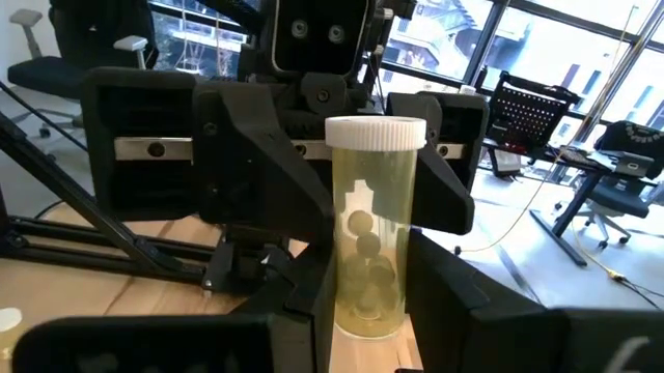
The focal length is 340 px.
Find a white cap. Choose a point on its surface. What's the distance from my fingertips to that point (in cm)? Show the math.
Where the fingertips would meet: at (370, 244), depth ~ 10.9 cm
White cap: at (363, 133), depth ~ 8.4 cm
Ahead = object depth - fingertip depth = 8.4 - 10.9 = -2.5 cm
Right of the fingertips ~ -0.4 cm
Down from the fingertips ~ -3.2 cm
Total distance = sqrt(ahead**2 + right**2 + down**2) = sqrt((-2.5)**2 + (-0.4)**2 + (-3.2)**2) = 4.1 cm
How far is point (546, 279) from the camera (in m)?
2.34
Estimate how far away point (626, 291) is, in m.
2.44
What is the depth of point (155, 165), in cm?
12.9
